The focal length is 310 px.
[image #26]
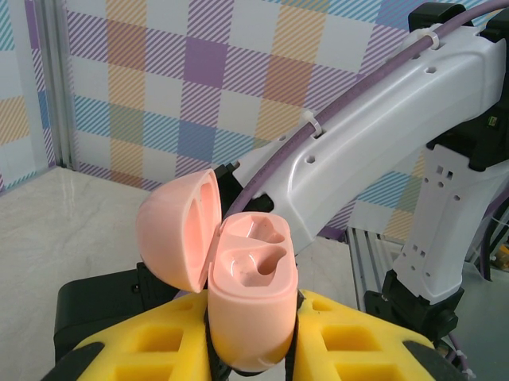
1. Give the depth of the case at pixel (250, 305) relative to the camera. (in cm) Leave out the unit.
6.2
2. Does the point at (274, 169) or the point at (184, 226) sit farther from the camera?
point at (274, 169)
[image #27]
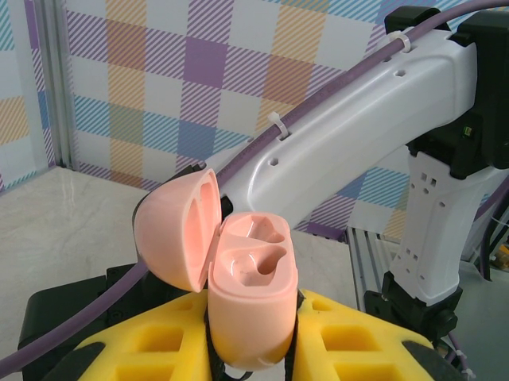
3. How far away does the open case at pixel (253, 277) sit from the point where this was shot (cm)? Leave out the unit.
7.6
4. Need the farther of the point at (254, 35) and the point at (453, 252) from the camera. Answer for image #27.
point at (254, 35)
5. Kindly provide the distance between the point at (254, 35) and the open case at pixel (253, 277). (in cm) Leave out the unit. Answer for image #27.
62.7
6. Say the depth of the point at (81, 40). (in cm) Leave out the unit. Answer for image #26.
67.6
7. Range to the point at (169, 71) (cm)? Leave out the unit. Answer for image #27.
67.3
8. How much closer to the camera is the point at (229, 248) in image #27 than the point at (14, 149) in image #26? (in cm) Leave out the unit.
58.3
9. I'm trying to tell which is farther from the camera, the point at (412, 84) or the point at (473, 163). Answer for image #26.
point at (473, 163)
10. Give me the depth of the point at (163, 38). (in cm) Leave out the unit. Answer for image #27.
64.4
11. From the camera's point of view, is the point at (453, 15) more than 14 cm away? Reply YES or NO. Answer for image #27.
YES
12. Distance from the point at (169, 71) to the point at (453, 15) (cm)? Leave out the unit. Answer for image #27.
57.9
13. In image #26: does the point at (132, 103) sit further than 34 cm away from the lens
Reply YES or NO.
YES
